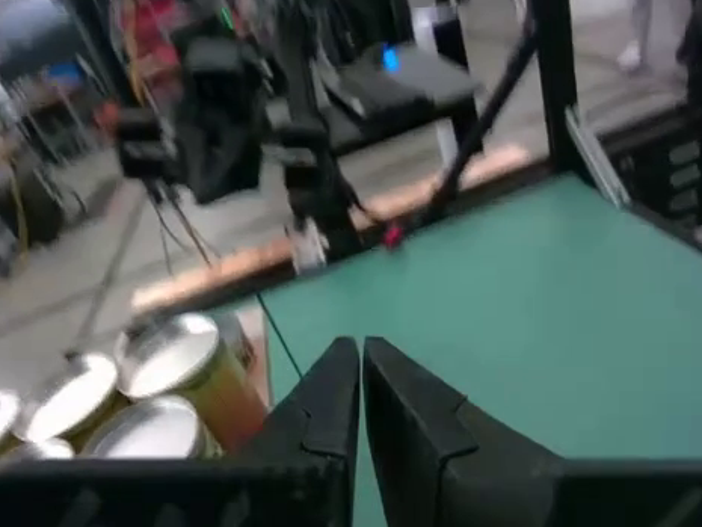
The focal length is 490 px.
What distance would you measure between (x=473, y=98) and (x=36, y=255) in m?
4.036

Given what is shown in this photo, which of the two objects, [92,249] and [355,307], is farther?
[92,249]

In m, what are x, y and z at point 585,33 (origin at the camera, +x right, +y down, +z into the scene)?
(1.808, -1.780, 3.934)

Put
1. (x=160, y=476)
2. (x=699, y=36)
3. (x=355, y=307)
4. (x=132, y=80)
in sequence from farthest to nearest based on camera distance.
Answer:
1. (x=132, y=80)
2. (x=699, y=36)
3. (x=355, y=307)
4. (x=160, y=476)

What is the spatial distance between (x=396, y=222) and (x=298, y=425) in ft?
2.371

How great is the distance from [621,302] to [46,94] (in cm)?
529.6

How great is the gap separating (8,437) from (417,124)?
3.178ft

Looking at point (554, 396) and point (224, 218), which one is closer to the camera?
point (554, 396)

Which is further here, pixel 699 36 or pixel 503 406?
pixel 699 36

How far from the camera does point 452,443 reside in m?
0.062

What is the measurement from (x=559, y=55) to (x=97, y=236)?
390.8cm

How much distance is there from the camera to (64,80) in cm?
446.6

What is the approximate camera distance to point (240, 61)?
1.294 feet

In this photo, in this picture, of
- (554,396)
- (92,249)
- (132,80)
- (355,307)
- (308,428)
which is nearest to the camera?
(308,428)

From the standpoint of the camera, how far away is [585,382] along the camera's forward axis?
18.52 inches

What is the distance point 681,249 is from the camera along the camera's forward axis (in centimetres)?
57.5

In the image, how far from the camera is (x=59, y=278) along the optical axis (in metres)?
3.356

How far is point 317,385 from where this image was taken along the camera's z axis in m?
0.079

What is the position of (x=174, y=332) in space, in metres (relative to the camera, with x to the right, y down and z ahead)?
(-0.114, 0.045, 0.307)

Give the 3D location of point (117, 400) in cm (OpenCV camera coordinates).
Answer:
(-13.9, 8.2, 28.0)

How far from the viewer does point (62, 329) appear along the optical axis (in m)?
2.713

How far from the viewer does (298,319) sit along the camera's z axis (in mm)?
684

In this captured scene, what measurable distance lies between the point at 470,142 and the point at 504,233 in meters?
0.140
